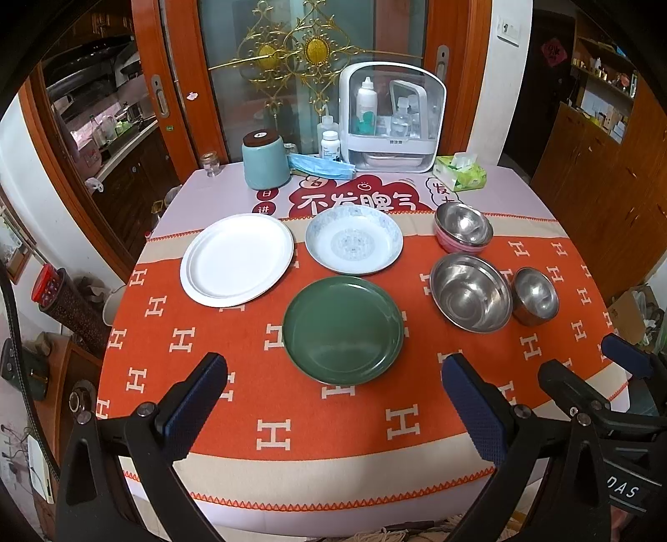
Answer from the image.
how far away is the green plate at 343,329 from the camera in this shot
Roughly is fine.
38 cm, roughly.
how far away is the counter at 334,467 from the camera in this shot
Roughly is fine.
27 cm, roughly.
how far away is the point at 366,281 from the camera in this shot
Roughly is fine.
41 cm, roughly.
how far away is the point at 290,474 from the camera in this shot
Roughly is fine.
26 cm, roughly.
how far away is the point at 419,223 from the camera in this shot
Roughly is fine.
52 cm, roughly.
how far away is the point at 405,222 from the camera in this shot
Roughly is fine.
52 cm, roughly.
